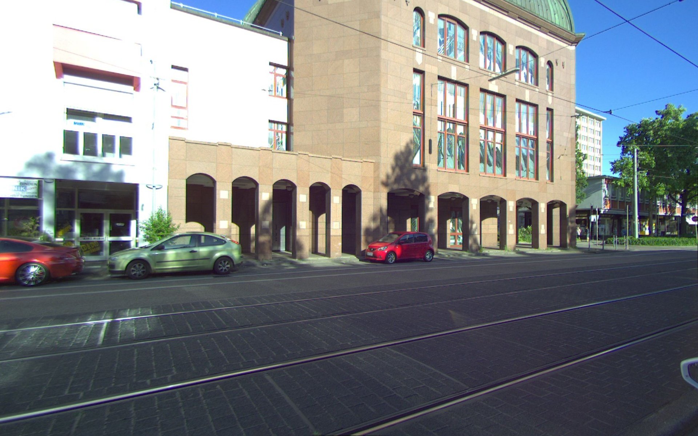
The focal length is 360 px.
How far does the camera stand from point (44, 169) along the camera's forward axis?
12.2m

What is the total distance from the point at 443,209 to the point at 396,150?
788 cm

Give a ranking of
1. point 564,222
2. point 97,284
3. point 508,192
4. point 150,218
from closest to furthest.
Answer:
point 97,284 < point 150,218 < point 508,192 < point 564,222

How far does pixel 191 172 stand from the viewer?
14.5 m

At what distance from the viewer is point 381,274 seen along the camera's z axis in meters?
12.8

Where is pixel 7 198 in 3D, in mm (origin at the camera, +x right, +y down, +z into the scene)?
(-11305, -709, 11749)

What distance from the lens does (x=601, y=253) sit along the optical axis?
22.1m

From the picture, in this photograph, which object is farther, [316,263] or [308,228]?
[308,228]

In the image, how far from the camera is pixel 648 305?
692 cm

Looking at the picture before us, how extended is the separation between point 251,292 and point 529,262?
12.7 m

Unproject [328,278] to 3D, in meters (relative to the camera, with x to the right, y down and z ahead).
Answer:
(-0.77, 1.87, 12.08)

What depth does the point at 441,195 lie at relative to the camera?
81.0ft

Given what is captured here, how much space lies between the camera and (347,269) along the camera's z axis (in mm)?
14895

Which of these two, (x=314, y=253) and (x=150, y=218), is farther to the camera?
(x=314, y=253)

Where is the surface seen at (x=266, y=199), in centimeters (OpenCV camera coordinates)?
(-384, -93, 1612)

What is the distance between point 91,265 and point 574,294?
17.7 meters

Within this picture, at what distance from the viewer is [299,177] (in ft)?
55.6

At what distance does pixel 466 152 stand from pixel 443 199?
4112 millimetres

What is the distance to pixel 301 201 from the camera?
17029 millimetres

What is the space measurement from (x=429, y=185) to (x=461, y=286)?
1257cm

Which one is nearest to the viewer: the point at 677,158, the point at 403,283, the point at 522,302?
the point at 522,302

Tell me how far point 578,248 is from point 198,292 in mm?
26648
